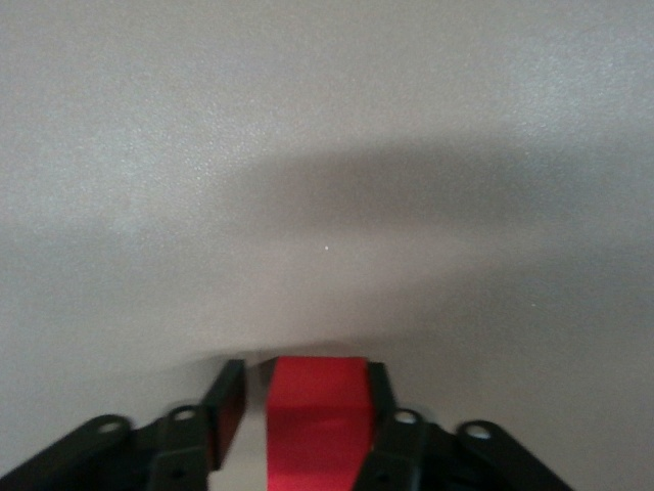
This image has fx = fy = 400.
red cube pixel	x=315, y=418
